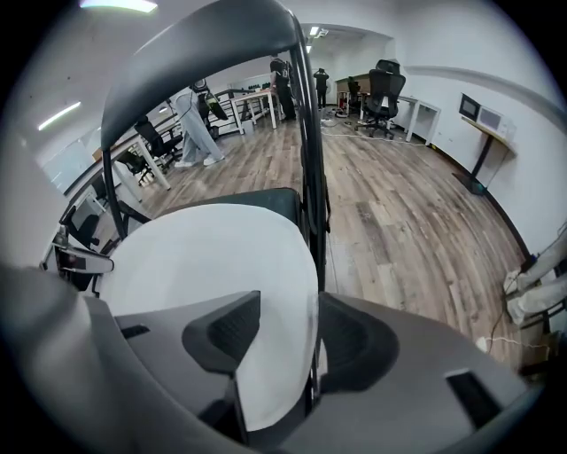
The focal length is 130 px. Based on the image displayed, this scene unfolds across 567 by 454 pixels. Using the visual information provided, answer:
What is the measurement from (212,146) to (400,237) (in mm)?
1938

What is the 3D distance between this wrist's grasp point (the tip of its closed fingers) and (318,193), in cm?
11.2

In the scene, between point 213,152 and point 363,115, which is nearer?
point 213,152

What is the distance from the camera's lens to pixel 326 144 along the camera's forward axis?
1.406 meters

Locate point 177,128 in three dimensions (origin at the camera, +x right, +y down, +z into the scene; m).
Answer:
(-2.313, -2.131, 1.974)

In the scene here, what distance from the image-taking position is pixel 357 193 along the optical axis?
812 millimetres

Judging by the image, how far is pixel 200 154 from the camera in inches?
76.44

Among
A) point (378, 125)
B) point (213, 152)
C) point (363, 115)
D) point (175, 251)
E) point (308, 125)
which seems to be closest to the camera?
point (308, 125)

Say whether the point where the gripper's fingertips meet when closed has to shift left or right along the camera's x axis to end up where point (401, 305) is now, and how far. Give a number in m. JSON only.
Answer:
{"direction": "right", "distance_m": 0.467}

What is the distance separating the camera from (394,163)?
104.1 cm

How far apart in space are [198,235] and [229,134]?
3.470 meters

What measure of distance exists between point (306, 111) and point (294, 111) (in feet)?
11.788

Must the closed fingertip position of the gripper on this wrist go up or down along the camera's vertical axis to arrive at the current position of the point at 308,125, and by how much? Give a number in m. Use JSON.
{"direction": "up", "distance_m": 0.165}

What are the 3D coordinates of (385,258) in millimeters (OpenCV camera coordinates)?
(456, 138, 525)

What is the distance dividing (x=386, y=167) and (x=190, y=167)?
245.2 centimetres

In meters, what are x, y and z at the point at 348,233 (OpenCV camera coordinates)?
(0.312, 0.027, 0.636)

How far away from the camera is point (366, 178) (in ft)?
2.977

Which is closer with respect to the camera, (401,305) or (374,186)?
(401,305)

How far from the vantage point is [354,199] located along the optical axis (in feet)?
2.547

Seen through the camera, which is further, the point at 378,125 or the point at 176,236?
the point at 378,125

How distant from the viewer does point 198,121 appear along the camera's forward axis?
3.471ft

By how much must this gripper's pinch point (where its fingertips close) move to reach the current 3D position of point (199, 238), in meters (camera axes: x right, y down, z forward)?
(-0.109, -0.040, 0.055)

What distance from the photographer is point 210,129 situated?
2.312m

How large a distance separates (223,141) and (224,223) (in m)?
2.927

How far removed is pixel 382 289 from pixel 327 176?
84.1 centimetres

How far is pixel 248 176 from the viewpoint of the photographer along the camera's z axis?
3.640 feet

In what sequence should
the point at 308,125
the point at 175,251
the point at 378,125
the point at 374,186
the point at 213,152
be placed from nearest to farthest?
the point at 308,125 → the point at 175,251 → the point at 374,186 → the point at 213,152 → the point at 378,125
